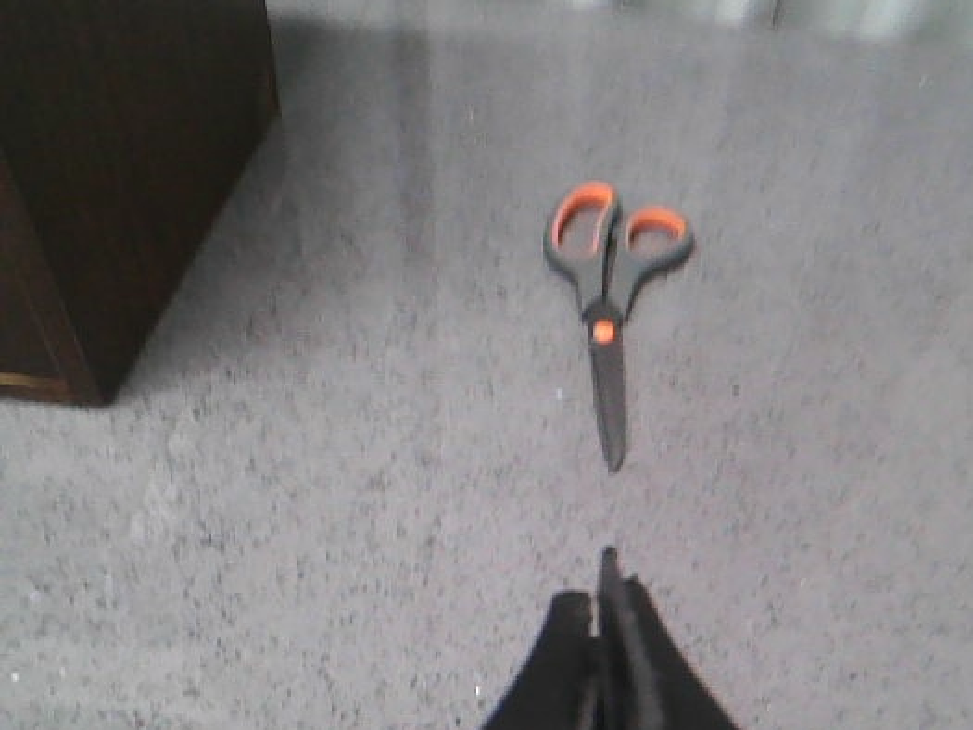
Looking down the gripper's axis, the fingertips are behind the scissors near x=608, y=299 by 34.2 centimeters.
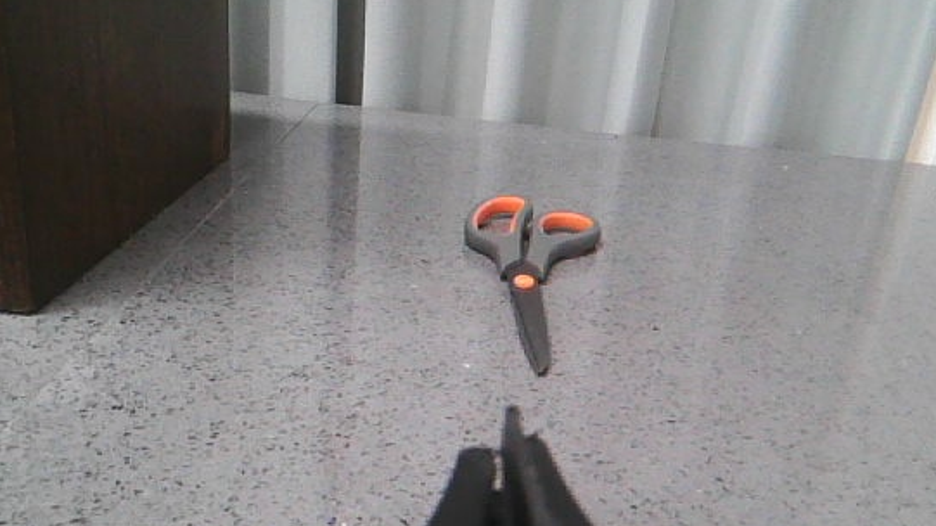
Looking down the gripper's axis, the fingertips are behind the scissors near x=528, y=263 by 31.6 centimeters.
